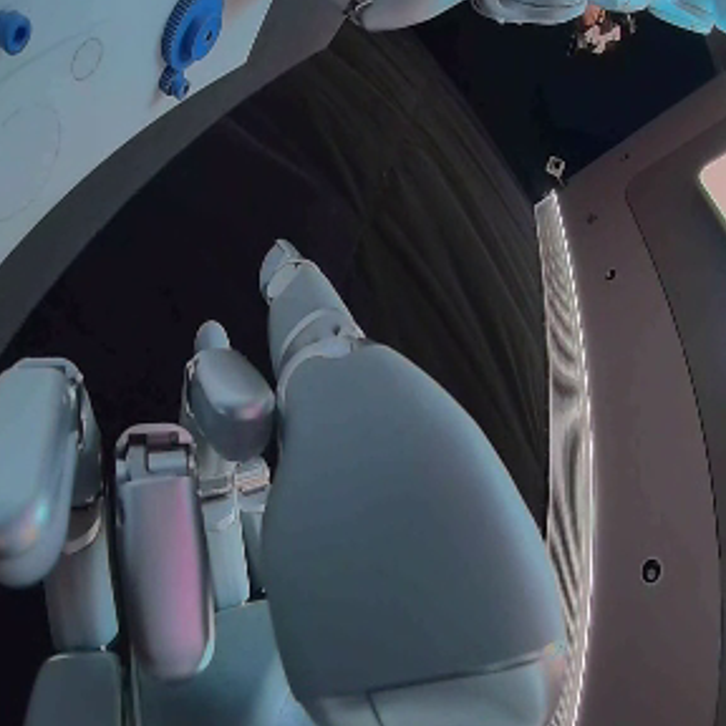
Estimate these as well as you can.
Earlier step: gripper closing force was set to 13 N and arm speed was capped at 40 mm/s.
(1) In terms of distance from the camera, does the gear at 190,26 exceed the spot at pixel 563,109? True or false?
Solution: False
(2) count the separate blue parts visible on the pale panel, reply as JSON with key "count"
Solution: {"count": 3}
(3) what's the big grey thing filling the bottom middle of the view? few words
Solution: a robotic hand
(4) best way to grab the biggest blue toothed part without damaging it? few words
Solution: Grip gently by opposite edges
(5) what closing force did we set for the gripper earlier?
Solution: The gripper closing force was set to 13 N.
